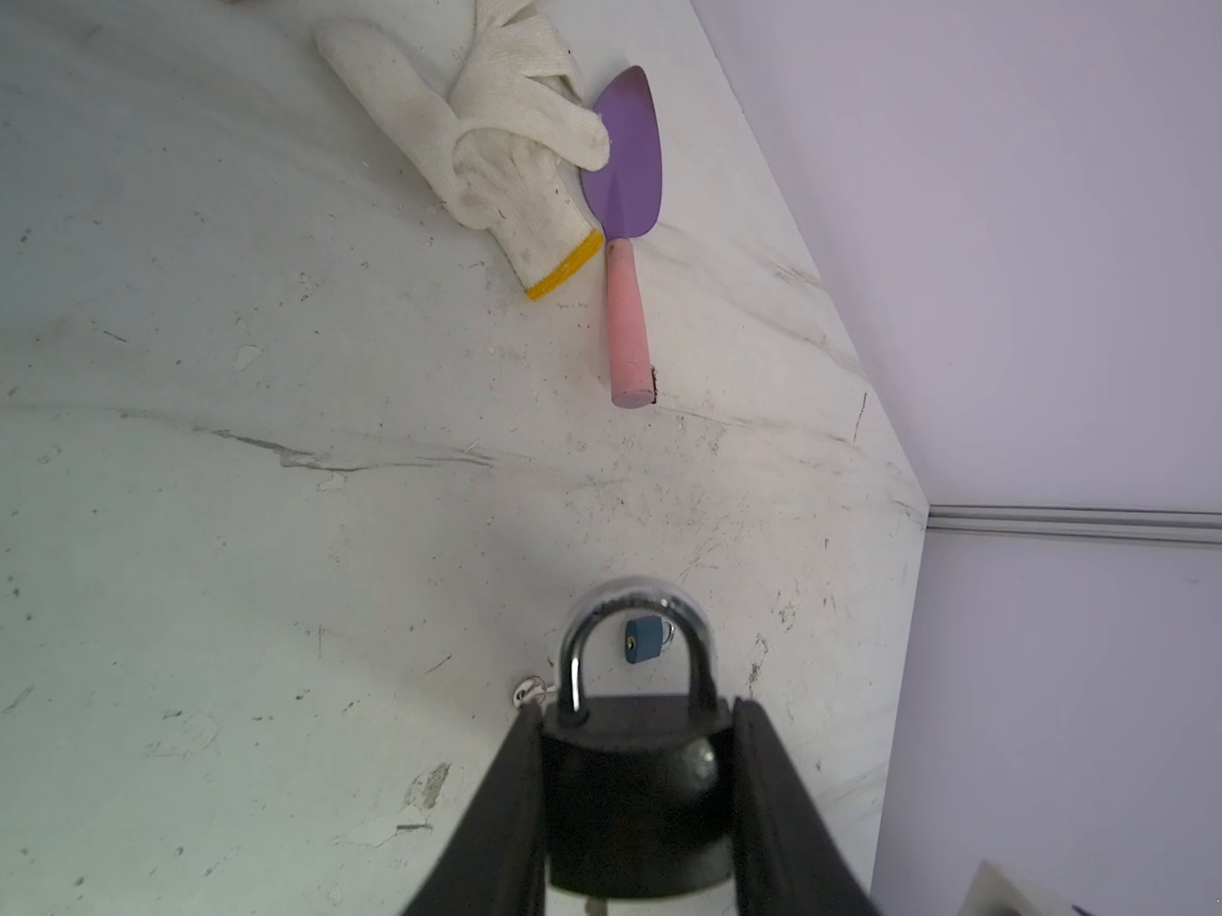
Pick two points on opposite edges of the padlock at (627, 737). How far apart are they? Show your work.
Real size ≈ 3.0 cm
Opposite edges: (541, 740), (731, 735)
Apparent size = √((731 - 541)² + (740 - 735)²) = 190 px
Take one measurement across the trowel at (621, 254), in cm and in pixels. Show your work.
Real size ≈ 20.5 cm
Opposite edges: (621, 72), (621, 407)
Apparent size = 407 - 72 = 335 px
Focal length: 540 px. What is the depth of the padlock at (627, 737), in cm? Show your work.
Depth = focal length · real size / apparent size = 540 · 3.0 / 190 = 8.5 cm
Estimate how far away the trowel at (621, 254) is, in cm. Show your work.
Depth = focal length · real size / apparent size = 540 · 20.5 / 335 = 33.0 cm
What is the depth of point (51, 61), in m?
0.174
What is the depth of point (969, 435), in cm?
70.8
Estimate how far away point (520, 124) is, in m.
0.279
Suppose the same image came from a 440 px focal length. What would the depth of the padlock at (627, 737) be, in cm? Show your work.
Depth = focal length · real size / apparent size = 440 · 3.0 / 190 = 6.9 cm
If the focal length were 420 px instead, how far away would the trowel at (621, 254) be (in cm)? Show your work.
Depth = focal length · real size / apparent size = 420 · 20.5 / 335 = 25.7 cm
